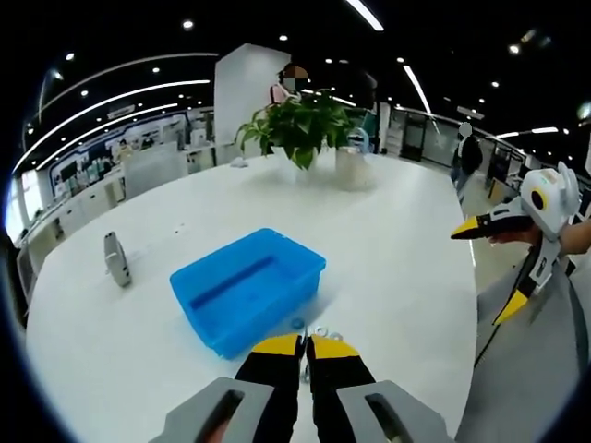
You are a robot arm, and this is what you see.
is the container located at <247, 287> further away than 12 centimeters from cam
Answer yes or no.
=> yes
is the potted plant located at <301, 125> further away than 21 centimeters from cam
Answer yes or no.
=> yes
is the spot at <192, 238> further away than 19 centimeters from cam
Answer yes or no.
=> yes
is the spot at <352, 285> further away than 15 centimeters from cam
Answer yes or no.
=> yes
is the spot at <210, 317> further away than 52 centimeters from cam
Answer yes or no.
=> no
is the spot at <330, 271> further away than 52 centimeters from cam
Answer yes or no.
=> no
